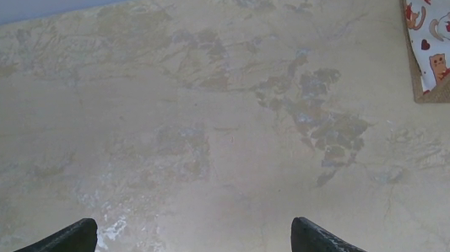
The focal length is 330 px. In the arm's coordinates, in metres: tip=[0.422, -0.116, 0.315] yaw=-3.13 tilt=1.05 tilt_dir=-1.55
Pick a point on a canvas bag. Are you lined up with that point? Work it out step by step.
Canvas bag: pixel (440, 9)
Going straight down, the gripper lands at: (208, 238)
Error right in the picture: about 0.279 m
Error up in the picture: about 0.263 m
Picture right, in the arm's axes = (cos(yaw), sin(yaw)) = (cos(-3.13), sin(-3.13)) = (-1.000, -0.012)
Picture up, in the arm's axes = (-sin(yaw), cos(yaw)) = (0.012, -1.000)
Move = error right * picture right + error up * picture up = 0.279 * (-1.000, -0.012) + 0.263 * (0.012, -1.000) = (-0.276, -0.266) m
New position = tip + move = (0.422, -0.116) + (-0.276, -0.266) = (0.146, -0.382) m
Distance to move = sqrt((-0.276)^2 + (-0.266)^2) = 0.383 m
Lined up (within 0.02 m)? 0.383 >= 0.02, so no
